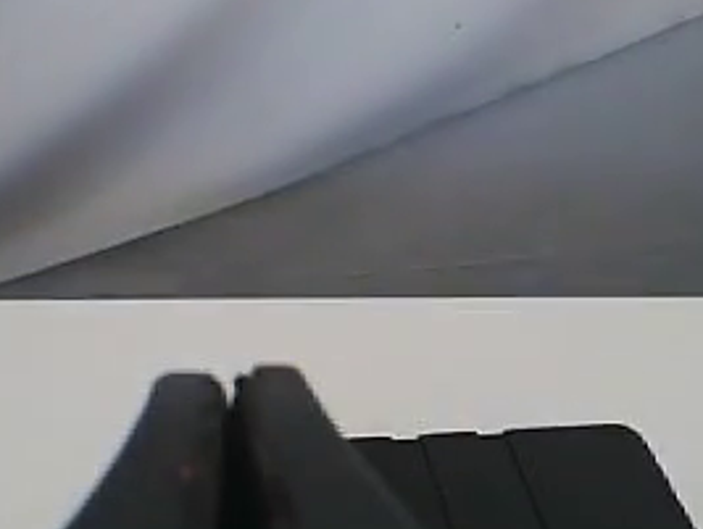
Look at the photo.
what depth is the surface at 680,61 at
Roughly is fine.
38 inches.
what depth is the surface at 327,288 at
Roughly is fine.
41 inches.
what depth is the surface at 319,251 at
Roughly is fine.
41 inches.
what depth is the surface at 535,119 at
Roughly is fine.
39 inches.
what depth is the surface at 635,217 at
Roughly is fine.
41 inches.
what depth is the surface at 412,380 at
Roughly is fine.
28 inches.
